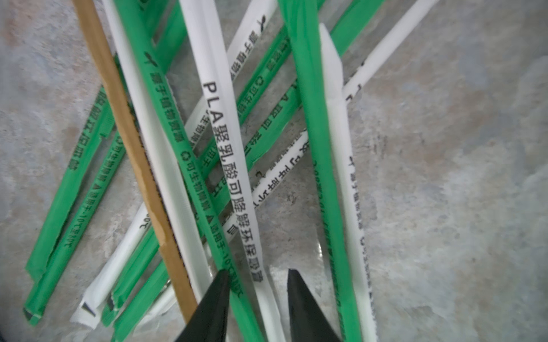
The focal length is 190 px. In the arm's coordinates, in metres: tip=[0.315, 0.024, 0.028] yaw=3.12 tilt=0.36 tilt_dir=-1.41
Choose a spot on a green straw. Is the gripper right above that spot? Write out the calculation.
Green straw: at (157, 84)
Where the gripper would land: (264, 273)
Error right in the image: about -0.046 m
Error up in the image: about 0.085 m
Image right, in the arm's axes = (cos(yaw), sin(yaw)) = (cos(3.12), sin(3.12)) = (-1.000, 0.022)
Image up, in the arm's axes = (-sin(yaw), cos(yaw)) = (-0.022, -1.000)
Move = error right * image right + error up * image up = -0.046 * (-1.000, 0.022) + 0.085 * (-0.022, -1.000) = (0.044, -0.086) m
Target = tip + move = (0.315, 0.024) + (0.044, -0.086) = (0.359, -0.062) m
Length of the move = sqrt(0.044^2 + (-0.086)^2) = 0.097 m
Lined up (within 0.02 m)? 0.097 >= 0.02, so no
